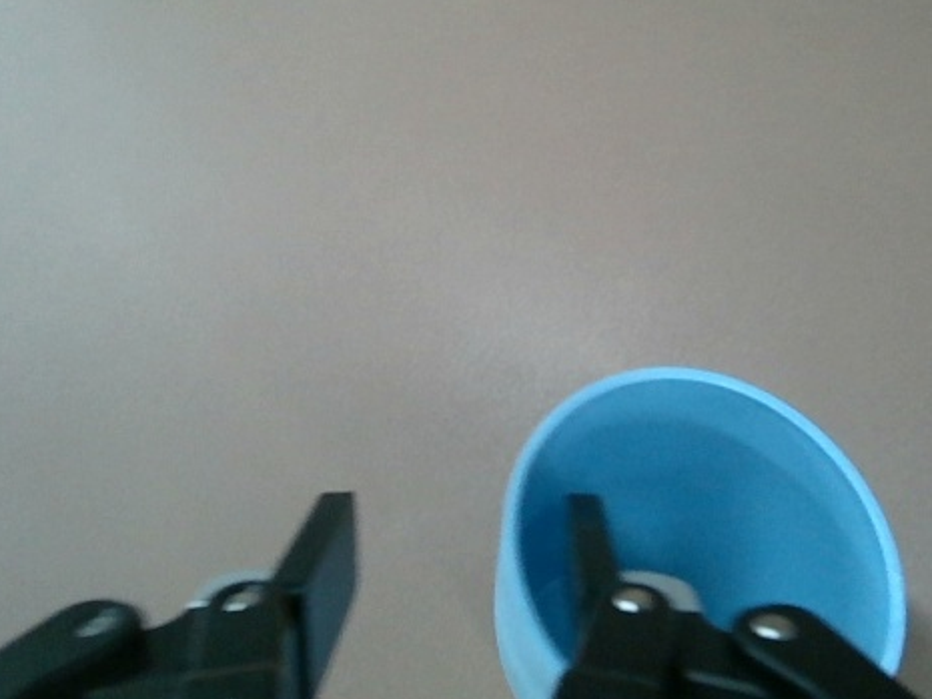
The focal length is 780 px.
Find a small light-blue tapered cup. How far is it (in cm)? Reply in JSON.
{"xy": [700, 535], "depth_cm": 19.6}
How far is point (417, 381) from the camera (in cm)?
30.9
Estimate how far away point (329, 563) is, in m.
0.140
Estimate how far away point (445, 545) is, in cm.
27.3
